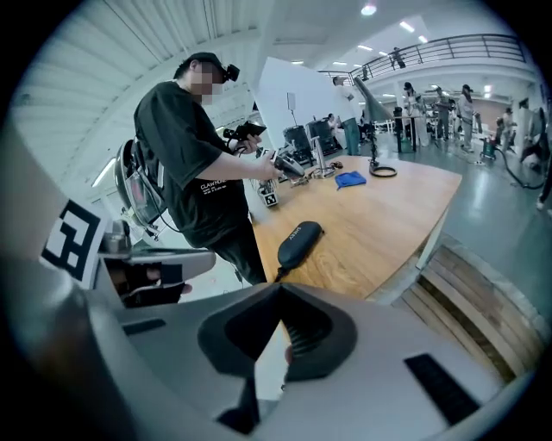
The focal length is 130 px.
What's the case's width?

Around 7.2 centimeters

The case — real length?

Around 17.1 centimeters

